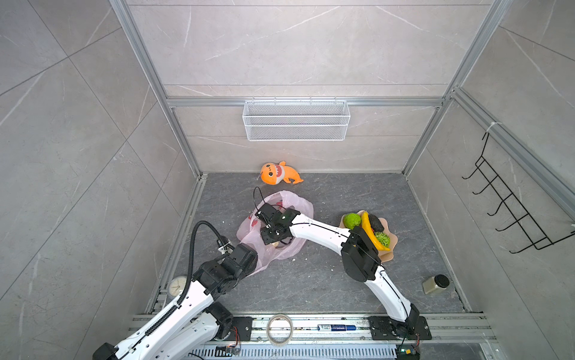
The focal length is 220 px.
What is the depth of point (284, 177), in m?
1.161
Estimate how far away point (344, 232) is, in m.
0.585
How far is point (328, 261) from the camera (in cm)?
91.4
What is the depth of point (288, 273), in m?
0.874
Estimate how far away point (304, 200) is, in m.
0.840
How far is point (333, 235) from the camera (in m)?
0.590
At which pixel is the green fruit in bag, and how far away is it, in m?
(382, 237), 0.885 m
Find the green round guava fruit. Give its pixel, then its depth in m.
(350, 220), 0.924 m
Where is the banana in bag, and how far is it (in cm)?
(365, 216), 94.5 cm
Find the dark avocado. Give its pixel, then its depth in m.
(377, 226), 0.932 m
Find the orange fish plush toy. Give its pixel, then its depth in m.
(272, 173), 1.113 m
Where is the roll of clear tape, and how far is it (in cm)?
(279, 315), 76.1 cm
